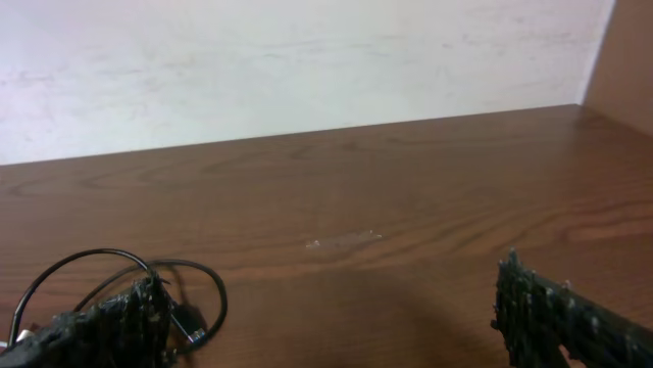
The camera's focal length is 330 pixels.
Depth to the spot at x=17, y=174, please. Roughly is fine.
22 inches
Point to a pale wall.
x=305, y=51
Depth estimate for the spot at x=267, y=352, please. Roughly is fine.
10 inches
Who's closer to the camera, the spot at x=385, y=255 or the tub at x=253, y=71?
tub not visible
